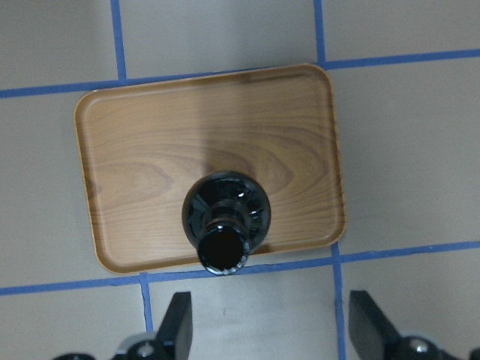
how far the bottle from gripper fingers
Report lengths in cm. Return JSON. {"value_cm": 7.1}
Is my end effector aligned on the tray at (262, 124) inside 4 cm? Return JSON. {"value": false}
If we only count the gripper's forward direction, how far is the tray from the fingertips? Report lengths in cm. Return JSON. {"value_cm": 27.6}
